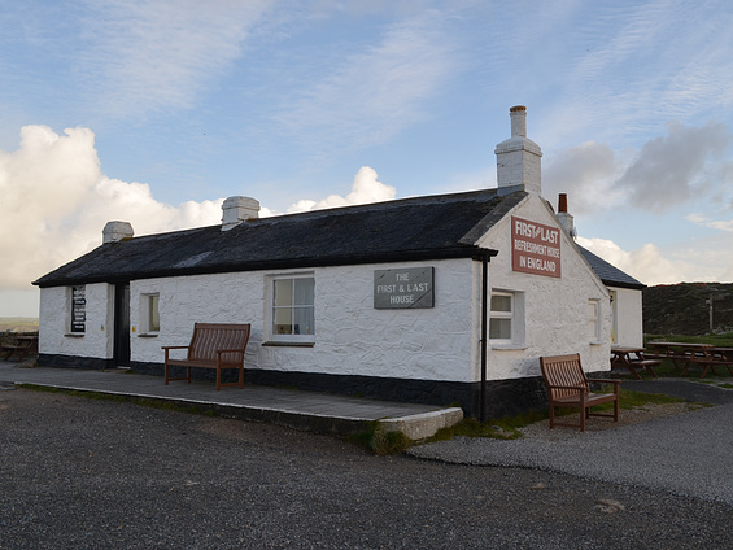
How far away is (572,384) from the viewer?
1075 centimetres

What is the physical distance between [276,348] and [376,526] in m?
7.33

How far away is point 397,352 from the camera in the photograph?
1033cm

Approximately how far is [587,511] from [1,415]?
24.9ft

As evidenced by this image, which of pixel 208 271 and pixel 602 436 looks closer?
pixel 602 436

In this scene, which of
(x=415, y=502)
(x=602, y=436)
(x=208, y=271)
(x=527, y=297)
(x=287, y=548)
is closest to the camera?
(x=287, y=548)

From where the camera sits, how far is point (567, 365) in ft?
35.5

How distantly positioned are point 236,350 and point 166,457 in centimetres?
467

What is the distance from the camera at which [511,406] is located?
34.1 feet

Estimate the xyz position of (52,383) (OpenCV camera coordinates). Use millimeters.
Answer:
(-5651, 1950, 12435)

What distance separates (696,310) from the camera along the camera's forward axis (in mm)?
47016

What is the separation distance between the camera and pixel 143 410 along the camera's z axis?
32.7 feet

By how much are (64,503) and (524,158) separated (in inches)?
348

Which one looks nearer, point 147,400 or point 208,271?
point 147,400

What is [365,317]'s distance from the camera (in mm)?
10759

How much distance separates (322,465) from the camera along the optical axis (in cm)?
703

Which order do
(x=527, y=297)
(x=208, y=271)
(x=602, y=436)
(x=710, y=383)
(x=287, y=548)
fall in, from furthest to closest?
(x=710, y=383), (x=208, y=271), (x=527, y=297), (x=602, y=436), (x=287, y=548)

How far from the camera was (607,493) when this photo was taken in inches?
238

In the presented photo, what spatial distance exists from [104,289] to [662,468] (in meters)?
12.9

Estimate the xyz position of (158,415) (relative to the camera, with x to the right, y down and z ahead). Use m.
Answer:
(-2.88, 1.96, 9.58)

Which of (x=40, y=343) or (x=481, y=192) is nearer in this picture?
(x=481, y=192)

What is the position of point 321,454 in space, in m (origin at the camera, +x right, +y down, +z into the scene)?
(-0.50, 1.99, 7.63)

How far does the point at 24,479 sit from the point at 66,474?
363 mm
